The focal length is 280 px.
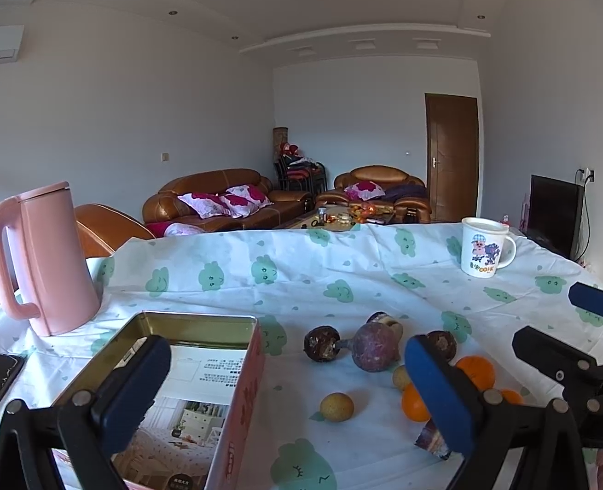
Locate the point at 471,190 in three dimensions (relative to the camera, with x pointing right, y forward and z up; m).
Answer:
(2.716, 3.862, 0.884)

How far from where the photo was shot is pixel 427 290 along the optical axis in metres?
0.416

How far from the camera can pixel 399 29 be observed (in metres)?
2.783

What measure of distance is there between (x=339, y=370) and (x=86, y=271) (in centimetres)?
40.0

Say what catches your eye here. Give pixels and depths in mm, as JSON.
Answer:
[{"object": "open pink tin box", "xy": [184, 407], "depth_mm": 205}, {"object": "pink kettle", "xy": [43, 259], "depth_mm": 268}, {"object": "small yellowish fruit", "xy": [337, 407], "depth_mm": 195}]

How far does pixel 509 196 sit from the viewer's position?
275.9 cm

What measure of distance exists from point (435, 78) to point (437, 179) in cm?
167.6

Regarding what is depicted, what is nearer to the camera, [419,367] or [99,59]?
[419,367]

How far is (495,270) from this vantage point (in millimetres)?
453

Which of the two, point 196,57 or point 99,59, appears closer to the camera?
point 99,59

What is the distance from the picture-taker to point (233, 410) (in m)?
0.162

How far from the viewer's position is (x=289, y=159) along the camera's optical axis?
4.351 meters

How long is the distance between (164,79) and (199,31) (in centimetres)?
99.2

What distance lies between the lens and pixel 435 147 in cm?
390.4

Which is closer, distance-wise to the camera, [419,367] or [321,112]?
[419,367]

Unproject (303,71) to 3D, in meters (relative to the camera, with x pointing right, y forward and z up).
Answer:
(0.074, 4.308, 3.077)

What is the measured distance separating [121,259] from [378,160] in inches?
172.34

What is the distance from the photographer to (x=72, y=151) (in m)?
1.706
